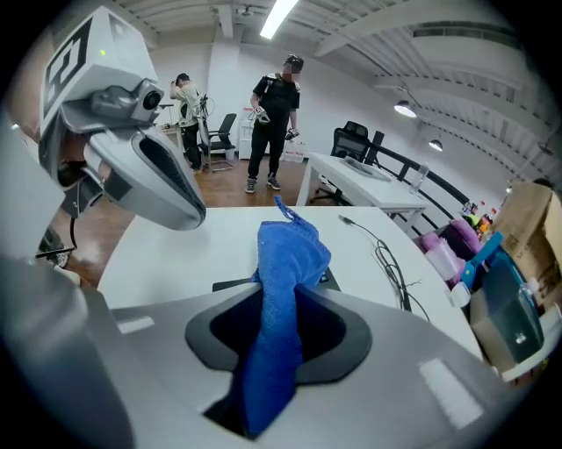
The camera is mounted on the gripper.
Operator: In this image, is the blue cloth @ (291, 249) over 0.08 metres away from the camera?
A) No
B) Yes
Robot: B) Yes
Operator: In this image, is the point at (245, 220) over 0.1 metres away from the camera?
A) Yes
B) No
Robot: A) Yes
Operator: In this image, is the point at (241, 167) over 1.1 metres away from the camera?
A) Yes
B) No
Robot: A) Yes
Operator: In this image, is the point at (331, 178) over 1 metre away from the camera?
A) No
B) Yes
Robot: A) No
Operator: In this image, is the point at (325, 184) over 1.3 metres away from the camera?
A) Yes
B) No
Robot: A) Yes
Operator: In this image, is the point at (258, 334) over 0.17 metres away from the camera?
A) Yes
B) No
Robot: B) No
